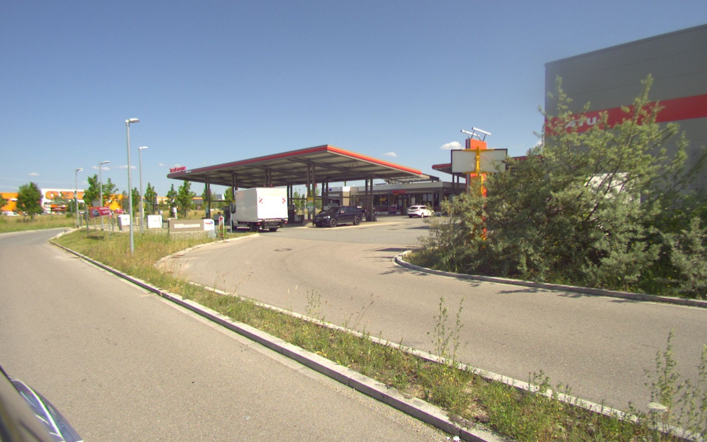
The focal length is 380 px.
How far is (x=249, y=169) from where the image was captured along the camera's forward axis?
38235 mm

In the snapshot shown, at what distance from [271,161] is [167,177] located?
24.3 m

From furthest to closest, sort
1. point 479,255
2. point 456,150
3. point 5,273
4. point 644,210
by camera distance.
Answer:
point 5,273
point 456,150
point 479,255
point 644,210

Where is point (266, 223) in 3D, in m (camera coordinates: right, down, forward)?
(-6.10, 0.15, 26.62)

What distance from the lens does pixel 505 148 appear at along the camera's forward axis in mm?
10139

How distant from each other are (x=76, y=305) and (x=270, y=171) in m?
33.0

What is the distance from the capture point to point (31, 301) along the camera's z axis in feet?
24.7

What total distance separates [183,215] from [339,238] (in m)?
50.9

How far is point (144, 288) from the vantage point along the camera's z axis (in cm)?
860

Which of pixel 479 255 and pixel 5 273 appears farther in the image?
pixel 5 273

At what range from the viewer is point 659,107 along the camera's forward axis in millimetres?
7140

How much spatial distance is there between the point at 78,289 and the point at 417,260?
8.85m

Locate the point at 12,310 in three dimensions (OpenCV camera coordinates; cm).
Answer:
(-613, 157, 670)

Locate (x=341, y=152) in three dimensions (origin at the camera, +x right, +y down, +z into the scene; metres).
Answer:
(-0.94, -5.27, 29.89)

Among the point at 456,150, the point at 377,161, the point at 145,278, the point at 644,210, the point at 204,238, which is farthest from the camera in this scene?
the point at 377,161

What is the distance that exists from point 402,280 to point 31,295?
8.19 metres

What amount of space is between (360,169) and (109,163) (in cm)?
2070

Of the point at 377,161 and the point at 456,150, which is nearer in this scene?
the point at 456,150

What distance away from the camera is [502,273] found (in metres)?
8.51

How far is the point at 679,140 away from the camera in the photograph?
6803 mm

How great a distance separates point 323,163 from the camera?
35061 millimetres

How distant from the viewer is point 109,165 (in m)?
27.6

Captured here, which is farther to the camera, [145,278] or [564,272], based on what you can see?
[145,278]
